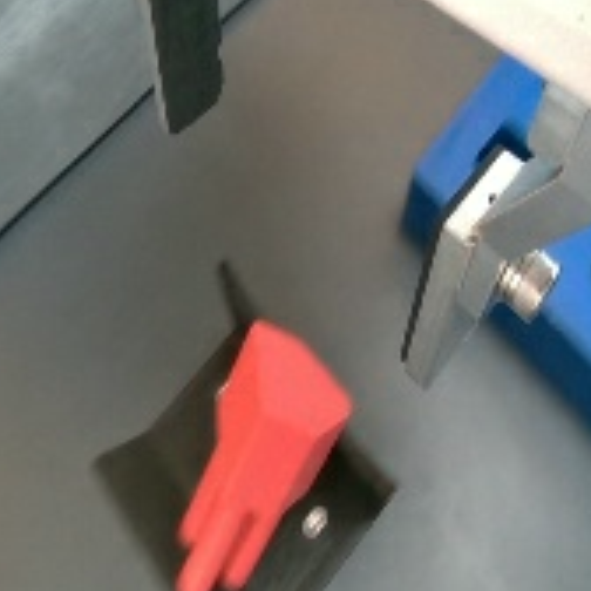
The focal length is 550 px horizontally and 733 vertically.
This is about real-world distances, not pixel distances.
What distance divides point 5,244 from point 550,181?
37.2 centimetres

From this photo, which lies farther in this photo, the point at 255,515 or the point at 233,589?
the point at 233,589

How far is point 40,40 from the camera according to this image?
362mm

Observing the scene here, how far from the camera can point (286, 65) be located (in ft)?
1.337

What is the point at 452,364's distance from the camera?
337 mm

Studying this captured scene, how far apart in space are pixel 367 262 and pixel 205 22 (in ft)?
0.729

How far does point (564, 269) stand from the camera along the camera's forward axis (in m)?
0.299

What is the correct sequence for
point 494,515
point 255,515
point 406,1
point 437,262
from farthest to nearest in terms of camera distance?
point 406,1
point 494,515
point 255,515
point 437,262

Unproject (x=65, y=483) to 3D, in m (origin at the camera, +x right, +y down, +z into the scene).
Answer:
(-0.140, 0.086, 0.323)

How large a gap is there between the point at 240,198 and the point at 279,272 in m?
0.050

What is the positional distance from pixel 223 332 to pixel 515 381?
7.07 inches

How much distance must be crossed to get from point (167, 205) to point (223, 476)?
0.598 ft

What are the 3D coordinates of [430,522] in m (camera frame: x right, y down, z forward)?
(0.077, 0.097, 0.311)

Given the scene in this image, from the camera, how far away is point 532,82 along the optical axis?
335mm

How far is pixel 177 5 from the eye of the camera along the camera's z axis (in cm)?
14.4

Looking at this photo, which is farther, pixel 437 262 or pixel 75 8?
pixel 75 8

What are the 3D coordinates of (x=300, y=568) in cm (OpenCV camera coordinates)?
(0.3, 11.3, 29.9)

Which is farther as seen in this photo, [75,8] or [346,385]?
[75,8]

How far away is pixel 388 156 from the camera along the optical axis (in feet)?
1.252

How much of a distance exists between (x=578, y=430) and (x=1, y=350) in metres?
0.360

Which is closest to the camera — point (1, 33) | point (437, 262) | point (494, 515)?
point (437, 262)

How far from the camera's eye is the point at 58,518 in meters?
0.318

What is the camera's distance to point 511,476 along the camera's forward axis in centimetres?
31.7
